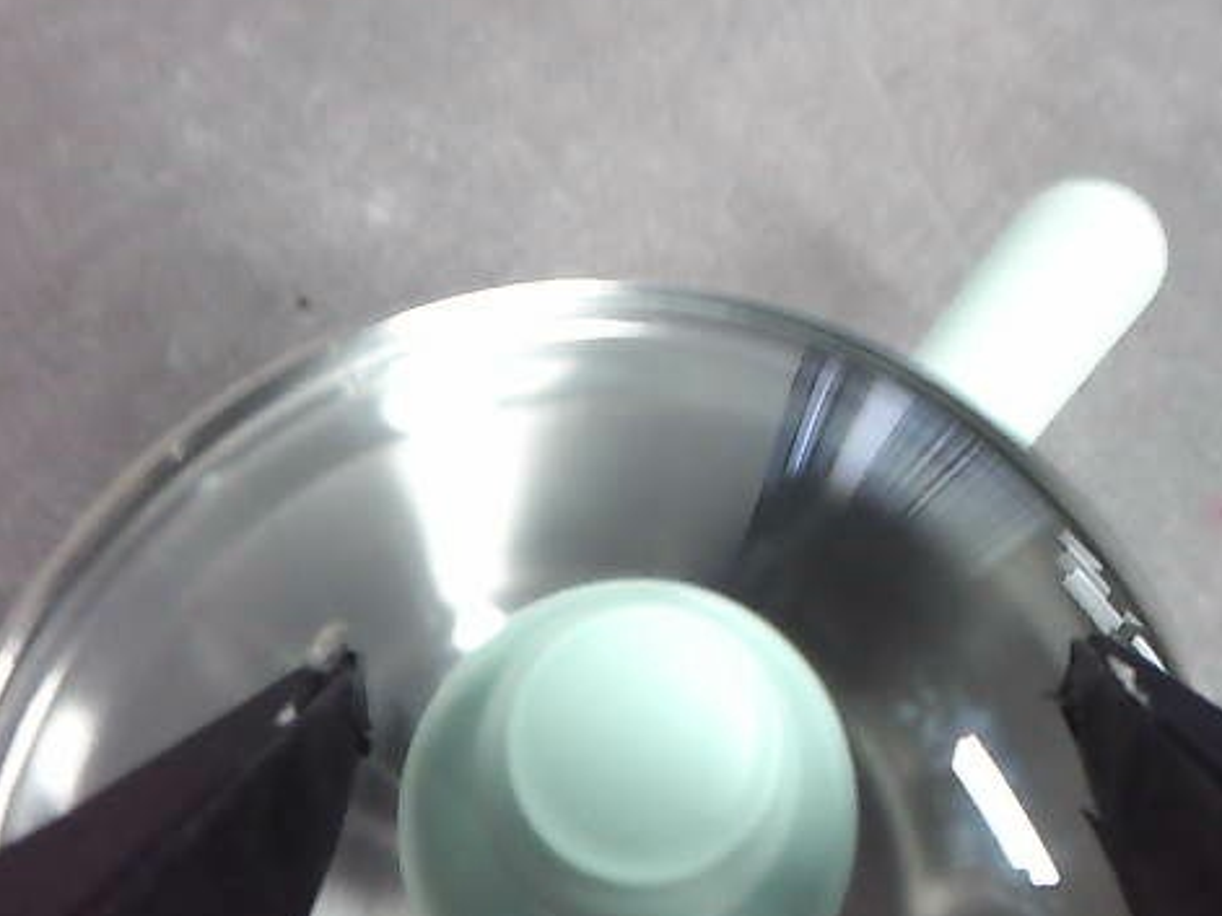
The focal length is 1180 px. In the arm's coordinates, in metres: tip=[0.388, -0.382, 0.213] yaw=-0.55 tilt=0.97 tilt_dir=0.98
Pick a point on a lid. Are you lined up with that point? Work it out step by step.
Lid: at (572, 551)
Going straight down, the gripper lands at: (729, 678)
Error right in the image: about -0.023 m
Error up in the image: about 0.047 m
Image right, in the arm's axes = (cos(yaw), sin(yaw)) = (cos(-0.55), sin(-0.55)) = (0.853, -0.523)
Image up, in the arm's axes = (-sin(yaw), cos(yaw)) = (0.523, 0.853)
Move = error right * image right + error up * image up = -0.023 * (0.853, -0.523) + 0.047 * (0.523, 0.853) = (0.005, 0.052) m
Goal = tip + move = (0.388, -0.382) + (0.005, 0.052) = (0.393, -0.330) m
Length of the move = sqrt(0.005^2 + 0.052^2) = 0.052 m
Lined up (within 0.02 m)? 0.052 >= 0.02, so no
